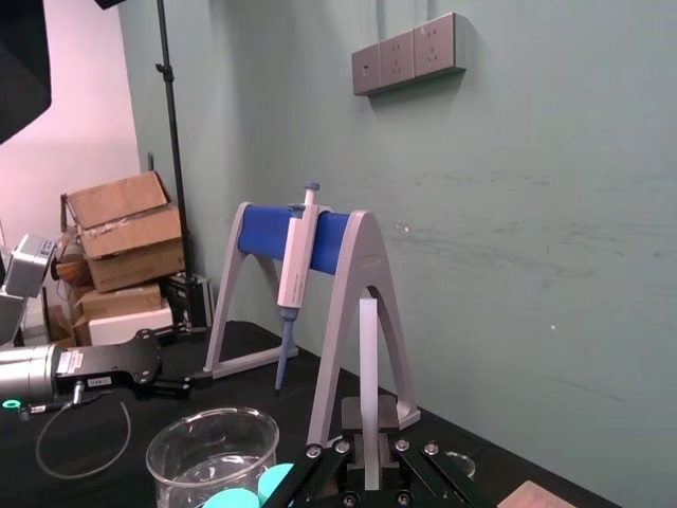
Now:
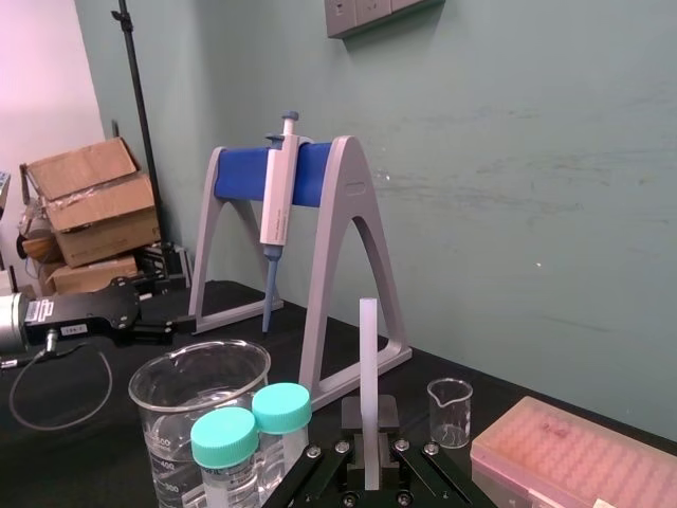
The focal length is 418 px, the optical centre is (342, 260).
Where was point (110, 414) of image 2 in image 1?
[126, 461]
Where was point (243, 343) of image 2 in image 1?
[256, 412]
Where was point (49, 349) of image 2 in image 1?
[75, 401]
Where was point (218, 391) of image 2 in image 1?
[229, 455]
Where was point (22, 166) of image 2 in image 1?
[63, 196]
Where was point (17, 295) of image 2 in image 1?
[51, 346]
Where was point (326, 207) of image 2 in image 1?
[341, 277]
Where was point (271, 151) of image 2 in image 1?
[292, 220]
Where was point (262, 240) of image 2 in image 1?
[280, 302]
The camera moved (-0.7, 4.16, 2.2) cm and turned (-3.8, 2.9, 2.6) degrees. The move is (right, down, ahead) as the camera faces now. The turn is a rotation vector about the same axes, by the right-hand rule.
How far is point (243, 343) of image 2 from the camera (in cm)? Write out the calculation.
Match in image 1: (256, 412)
Lens distortion: small
With the camera's turn undone = (256, 412) rotated by (3.8, -2.9, -2.6) degrees = (242, 387)
Parallax in y = 387 - 343 = 44 px
Pixels from centre = 387 - 260 = 127 px
Depth = (focal length * move down - pixels from centre * move ahead) / parallax = (418 * 4.16 - 127 * 2.2) / 44 = (1738.88 - 279.4) / 44 = 1459.48 / 44 = 33.2 cm
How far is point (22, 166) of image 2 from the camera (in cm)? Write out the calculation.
Match in image 1: (63, 196)
Lens distortion: small
With the camera's turn undone = (63, 196) rotated by (3.8, -2.9, -2.6) degrees = (24, 178)
Parallax in y = 178 - 166 = 12 px
Pixels from centre = 178 - 260 = -82 px
Depth = (focal length * move down - pixels from centre * move ahead) / parallax = (418 * 4.16 - (-82) * 2.2) / 12 = (1738.88 - (-180.4)) / 12 = 1919.28 / 12 = 159.9 cm
